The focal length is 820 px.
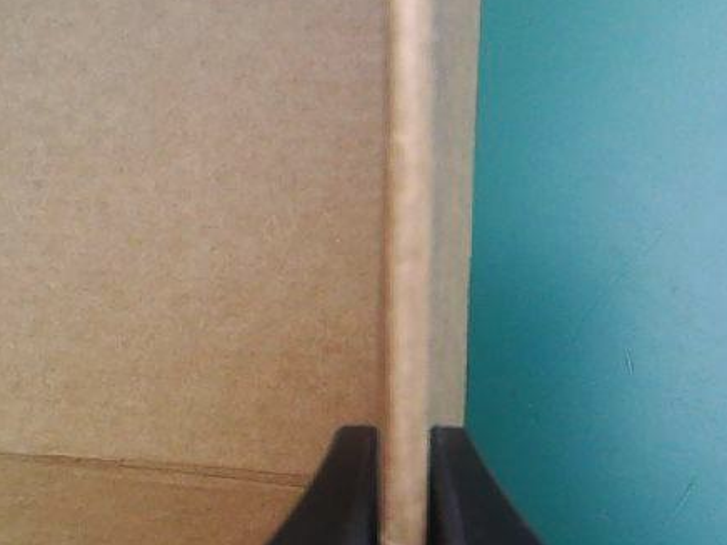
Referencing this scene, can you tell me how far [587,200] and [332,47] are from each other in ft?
0.759

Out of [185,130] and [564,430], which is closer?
[185,130]

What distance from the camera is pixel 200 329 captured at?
18.6 centimetres

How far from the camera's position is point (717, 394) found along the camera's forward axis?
337mm

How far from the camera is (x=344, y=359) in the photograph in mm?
180

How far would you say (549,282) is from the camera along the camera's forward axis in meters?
0.371

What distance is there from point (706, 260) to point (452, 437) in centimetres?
27.3

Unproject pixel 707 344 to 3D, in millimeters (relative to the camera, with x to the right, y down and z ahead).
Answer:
(144, 30, 342)

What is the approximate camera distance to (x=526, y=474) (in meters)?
0.355

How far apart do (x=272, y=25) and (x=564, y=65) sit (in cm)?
25.3

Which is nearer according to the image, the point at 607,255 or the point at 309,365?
the point at 309,365

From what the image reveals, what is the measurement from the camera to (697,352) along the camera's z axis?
1.125ft

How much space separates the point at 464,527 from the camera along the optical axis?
0.293ft

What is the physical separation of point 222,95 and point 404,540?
0.358 feet

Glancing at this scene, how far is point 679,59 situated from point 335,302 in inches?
10.52

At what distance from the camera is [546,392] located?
1.180 feet

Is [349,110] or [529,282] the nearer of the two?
[349,110]

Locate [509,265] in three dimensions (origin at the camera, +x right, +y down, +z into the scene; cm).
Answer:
(6.8, -0.3, 37.8)

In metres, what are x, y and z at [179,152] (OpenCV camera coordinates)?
(-0.040, -0.026, 0.182)

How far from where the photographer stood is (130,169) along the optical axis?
186mm

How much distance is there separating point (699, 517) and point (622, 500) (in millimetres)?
30
